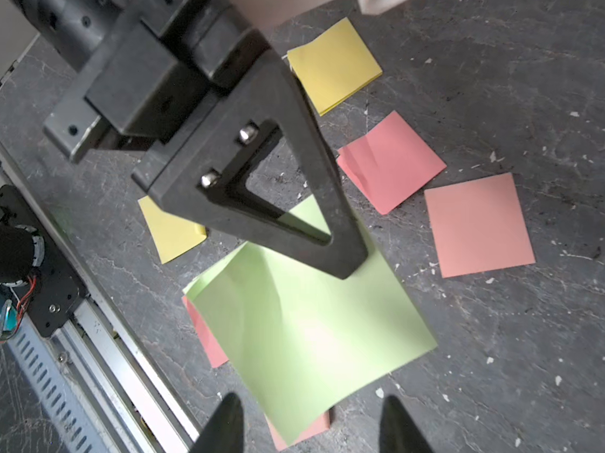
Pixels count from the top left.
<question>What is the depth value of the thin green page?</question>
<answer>0.152 m.</answer>
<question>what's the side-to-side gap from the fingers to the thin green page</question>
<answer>Left by 0.003 m.</answer>
